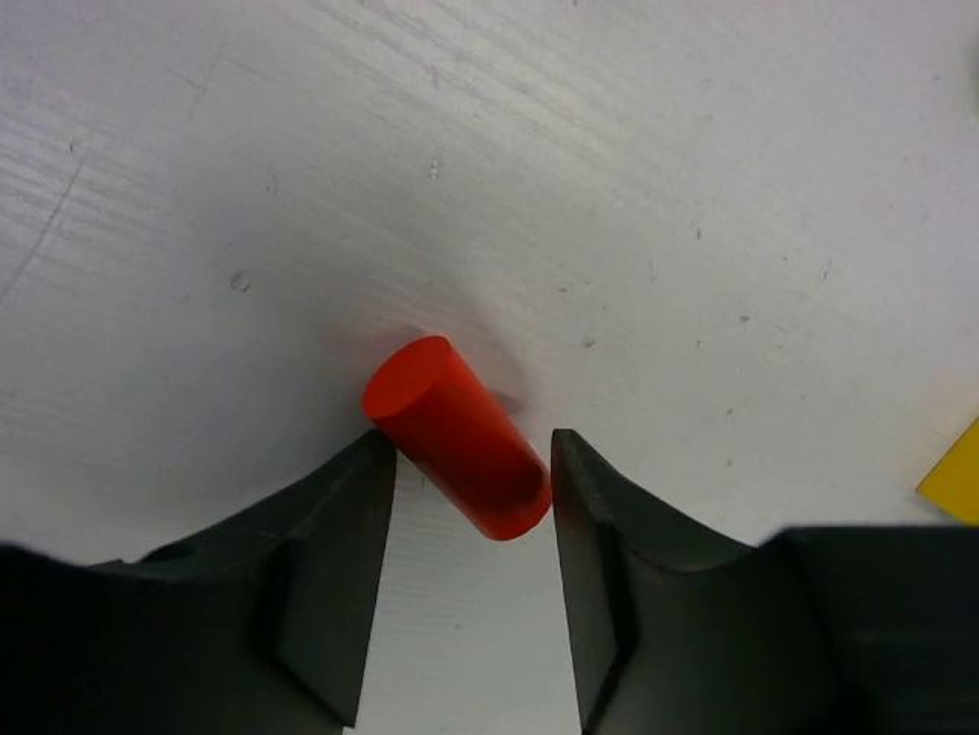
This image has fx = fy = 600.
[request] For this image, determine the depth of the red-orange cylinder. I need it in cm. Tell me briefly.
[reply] The depth is 13.0 centimetres.
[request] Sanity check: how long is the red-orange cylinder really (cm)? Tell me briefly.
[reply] Roughly 5.4 centimetres at its longest.
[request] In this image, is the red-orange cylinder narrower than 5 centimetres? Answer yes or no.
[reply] Yes.
